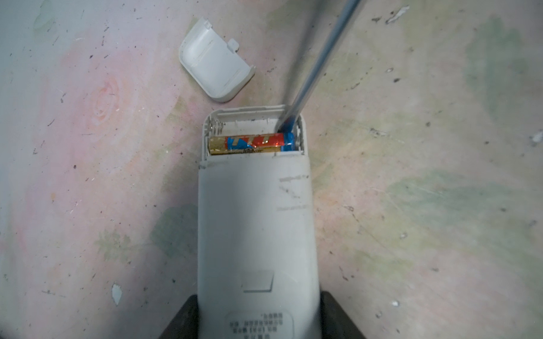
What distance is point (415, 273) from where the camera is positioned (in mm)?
86

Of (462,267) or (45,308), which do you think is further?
(45,308)

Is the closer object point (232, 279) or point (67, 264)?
point (232, 279)

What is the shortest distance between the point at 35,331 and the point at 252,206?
21.2 centimetres

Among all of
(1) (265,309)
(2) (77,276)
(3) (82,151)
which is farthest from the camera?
(3) (82,151)

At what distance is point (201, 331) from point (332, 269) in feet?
0.203

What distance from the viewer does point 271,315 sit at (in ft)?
0.245

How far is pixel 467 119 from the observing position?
94 millimetres

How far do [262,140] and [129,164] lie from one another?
10.7 cm

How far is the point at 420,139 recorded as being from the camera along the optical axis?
96mm

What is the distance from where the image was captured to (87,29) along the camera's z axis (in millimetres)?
179

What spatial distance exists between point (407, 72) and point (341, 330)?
0.109 metres

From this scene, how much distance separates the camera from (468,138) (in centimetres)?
9.2

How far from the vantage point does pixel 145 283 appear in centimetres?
11.8

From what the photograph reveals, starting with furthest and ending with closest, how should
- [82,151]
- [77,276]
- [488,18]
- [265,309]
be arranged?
[82,151] → [77,276] → [488,18] → [265,309]

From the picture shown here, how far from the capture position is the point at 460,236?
0.281 ft

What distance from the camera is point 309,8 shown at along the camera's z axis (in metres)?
0.124

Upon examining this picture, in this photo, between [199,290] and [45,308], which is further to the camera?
[45,308]

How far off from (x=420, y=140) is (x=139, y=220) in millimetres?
165

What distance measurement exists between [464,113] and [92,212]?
22.8cm

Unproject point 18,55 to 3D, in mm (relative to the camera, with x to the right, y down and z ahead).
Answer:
(-267, -114, 206)

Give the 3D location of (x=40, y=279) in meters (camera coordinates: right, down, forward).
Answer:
(-0.187, 0.082, 0.143)

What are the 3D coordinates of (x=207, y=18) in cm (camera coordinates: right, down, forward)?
(-4.4, -9.6, 14.3)
